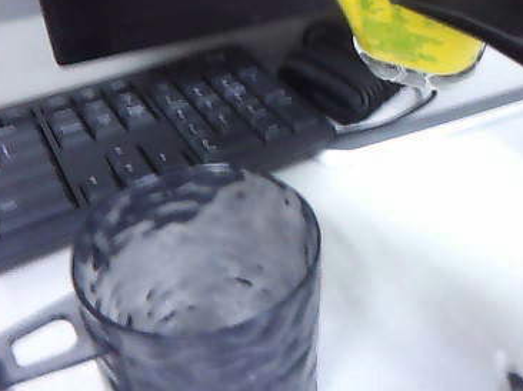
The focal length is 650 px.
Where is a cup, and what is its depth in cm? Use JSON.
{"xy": [193, 306], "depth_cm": 27.0}
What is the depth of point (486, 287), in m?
0.313
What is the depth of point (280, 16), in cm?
37.6
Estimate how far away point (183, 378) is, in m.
0.187
